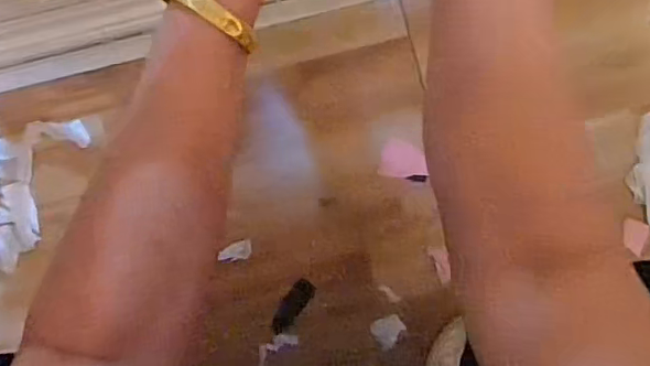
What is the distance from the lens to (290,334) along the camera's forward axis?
0.717 meters

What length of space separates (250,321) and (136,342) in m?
0.387

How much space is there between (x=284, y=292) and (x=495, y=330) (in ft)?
1.315

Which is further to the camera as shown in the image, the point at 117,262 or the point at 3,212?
the point at 3,212

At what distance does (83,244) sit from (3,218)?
0.398m

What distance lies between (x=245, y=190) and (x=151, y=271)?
0.364 m

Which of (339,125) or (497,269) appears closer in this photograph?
(497,269)

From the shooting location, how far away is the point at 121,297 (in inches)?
12.74

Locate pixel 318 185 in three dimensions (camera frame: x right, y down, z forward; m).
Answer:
(-0.007, 0.003, 0.713)

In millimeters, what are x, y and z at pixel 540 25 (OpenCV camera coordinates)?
(110, -80, 315)

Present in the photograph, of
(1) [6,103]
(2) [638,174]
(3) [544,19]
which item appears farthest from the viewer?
(2) [638,174]

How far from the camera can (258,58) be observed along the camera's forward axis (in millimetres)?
762

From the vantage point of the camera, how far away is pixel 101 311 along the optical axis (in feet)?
1.048

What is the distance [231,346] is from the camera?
2.285 feet

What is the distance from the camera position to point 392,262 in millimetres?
725

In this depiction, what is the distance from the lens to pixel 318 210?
716mm

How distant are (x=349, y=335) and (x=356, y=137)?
233 millimetres

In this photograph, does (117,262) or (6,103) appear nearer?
(117,262)

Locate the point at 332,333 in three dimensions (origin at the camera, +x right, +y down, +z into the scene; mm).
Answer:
(8, 176, 726)

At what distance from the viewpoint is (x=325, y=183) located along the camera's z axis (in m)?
0.713

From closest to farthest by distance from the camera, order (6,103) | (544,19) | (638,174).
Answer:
1. (544,19)
2. (6,103)
3. (638,174)

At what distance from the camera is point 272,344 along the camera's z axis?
70.9cm

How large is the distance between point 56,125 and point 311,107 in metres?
0.271
